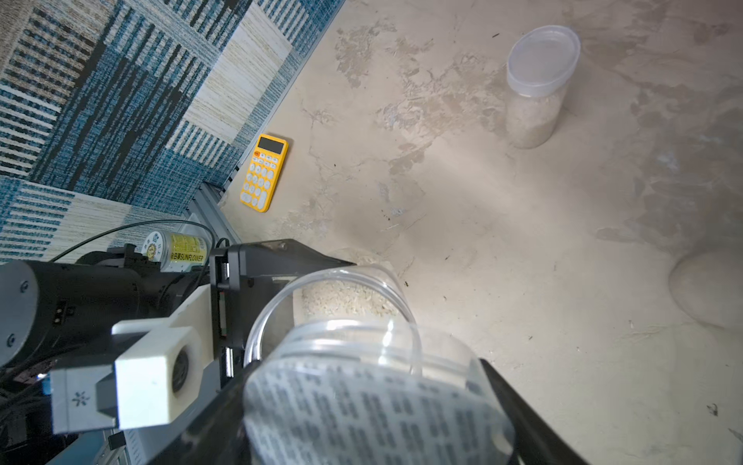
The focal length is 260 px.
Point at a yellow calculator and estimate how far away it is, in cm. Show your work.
Position in the image: (269, 154)
Endpoints: (250, 207), (273, 137)
Span in the image = sqrt((273 - 250)**2 + (207 - 137)**2) = 74 px
True span ~ 13.9 cm
Depth = focal length * true span / span in the image = 260 * 13.9 / 74 = 48.8 cm
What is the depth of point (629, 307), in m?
0.26
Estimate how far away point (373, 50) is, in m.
0.47
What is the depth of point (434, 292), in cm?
35.1
